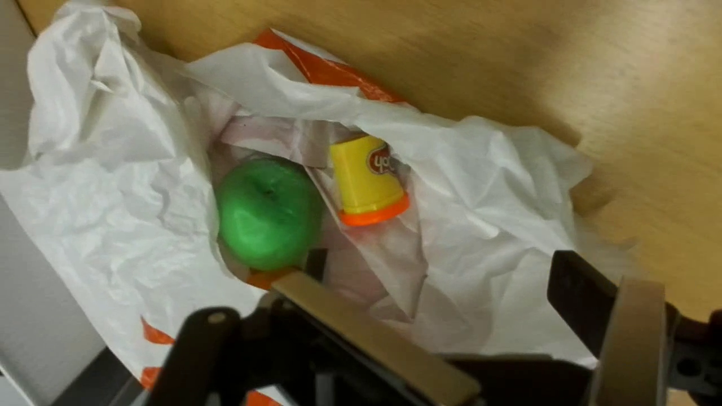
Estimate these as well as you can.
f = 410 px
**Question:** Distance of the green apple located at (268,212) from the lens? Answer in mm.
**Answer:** 278

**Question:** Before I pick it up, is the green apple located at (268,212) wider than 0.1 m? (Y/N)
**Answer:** N

